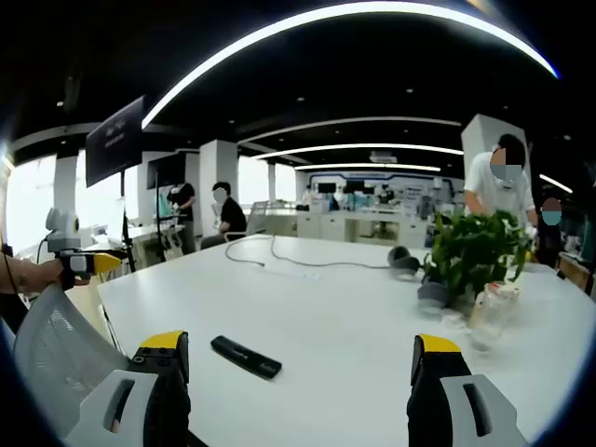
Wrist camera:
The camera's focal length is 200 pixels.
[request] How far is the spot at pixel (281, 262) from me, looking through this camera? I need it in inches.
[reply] I'd estimate 33.4 in.
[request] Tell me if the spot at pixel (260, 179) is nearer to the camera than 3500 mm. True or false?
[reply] False
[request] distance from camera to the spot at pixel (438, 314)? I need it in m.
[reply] It's 0.392 m away.
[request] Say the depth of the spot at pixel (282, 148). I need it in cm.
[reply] Maybe 461.7 cm.
